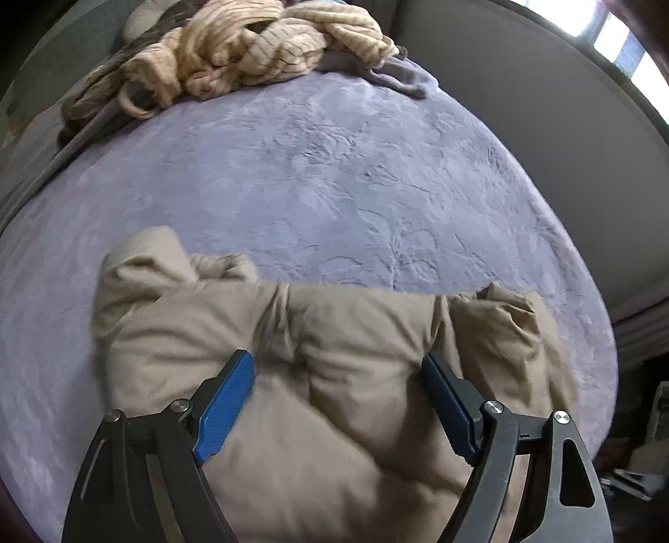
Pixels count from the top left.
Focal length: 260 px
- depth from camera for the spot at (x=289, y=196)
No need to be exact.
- ~10 in
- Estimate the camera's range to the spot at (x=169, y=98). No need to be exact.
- ~12 in
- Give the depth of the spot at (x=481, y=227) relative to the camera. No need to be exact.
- ~11 in
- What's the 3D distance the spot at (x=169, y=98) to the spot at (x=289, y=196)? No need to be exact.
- ~15 in
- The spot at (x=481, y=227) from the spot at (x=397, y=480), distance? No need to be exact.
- ~11 in
